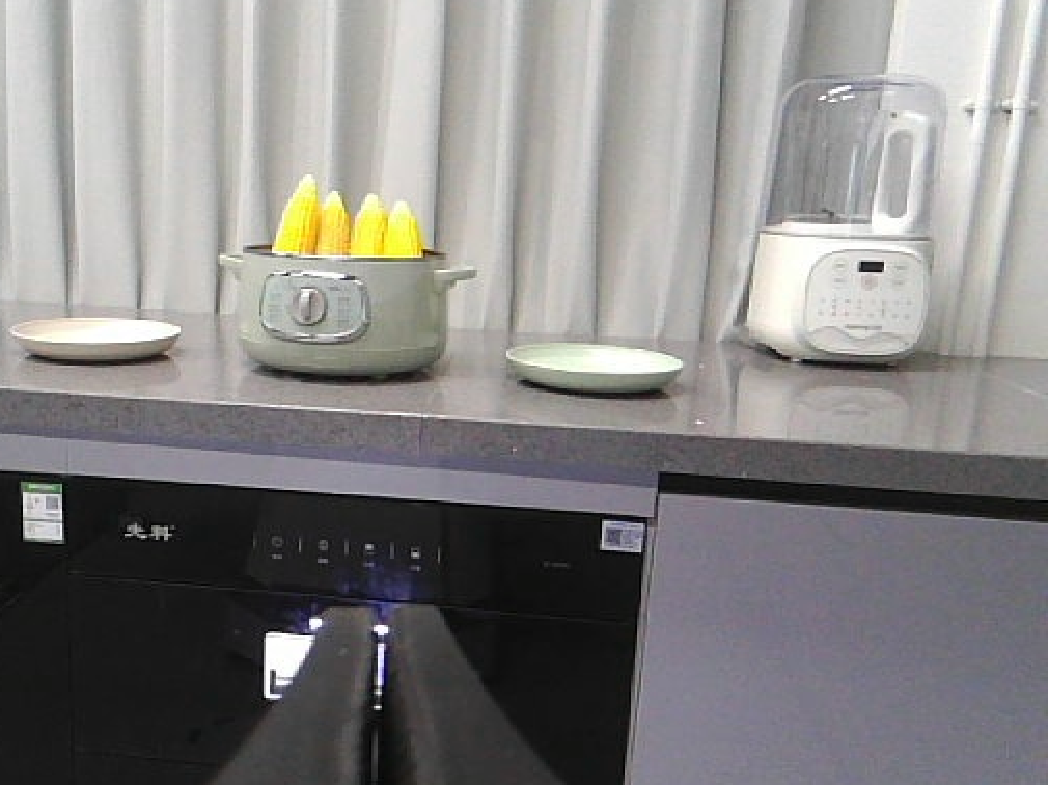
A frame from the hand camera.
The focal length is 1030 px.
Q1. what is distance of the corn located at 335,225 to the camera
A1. Close to 1252 millimeters.

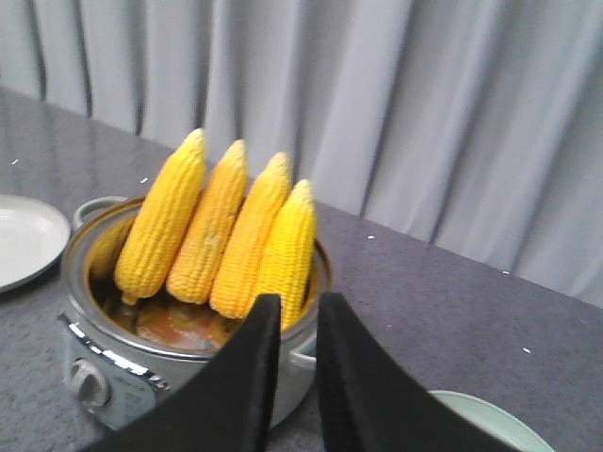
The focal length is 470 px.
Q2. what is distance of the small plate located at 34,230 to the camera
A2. Close to 603 millimeters.

